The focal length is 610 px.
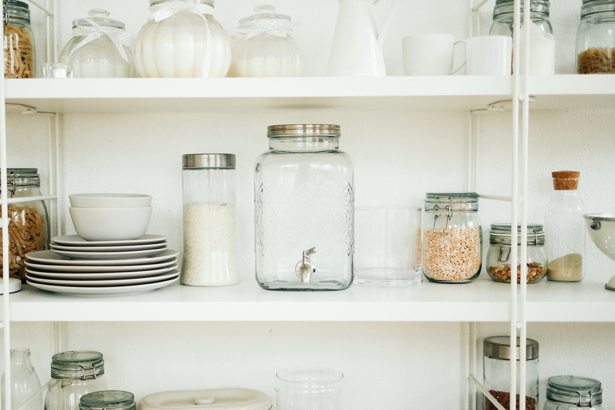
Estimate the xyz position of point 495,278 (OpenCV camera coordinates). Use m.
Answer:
(0.42, 0.16, 1.40)

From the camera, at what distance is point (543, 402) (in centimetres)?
146

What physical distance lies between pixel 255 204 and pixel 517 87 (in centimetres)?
56

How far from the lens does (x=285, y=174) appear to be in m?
1.29

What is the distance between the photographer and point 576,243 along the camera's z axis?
1.42 meters

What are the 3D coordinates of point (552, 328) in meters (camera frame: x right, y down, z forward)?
(0.58, 0.30, 1.50)

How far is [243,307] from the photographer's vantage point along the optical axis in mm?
1121

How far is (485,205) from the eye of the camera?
1481mm

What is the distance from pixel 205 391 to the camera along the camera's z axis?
1.34 m

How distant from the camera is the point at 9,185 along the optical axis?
4.24 feet

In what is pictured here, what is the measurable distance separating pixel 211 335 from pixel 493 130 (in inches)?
32.8

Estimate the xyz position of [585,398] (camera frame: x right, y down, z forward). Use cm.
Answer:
(59, 41, 132)

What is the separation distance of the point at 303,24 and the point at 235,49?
0.27 metres

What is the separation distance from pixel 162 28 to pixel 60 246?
1.55ft

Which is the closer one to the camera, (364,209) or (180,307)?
(180,307)

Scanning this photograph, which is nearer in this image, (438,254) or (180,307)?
(180,307)

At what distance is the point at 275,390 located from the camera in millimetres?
1409

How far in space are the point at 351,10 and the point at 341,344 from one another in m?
0.76

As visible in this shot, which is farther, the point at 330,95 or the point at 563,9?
the point at 563,9

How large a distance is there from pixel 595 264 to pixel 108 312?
1.12 meters

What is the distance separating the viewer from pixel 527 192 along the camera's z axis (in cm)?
134
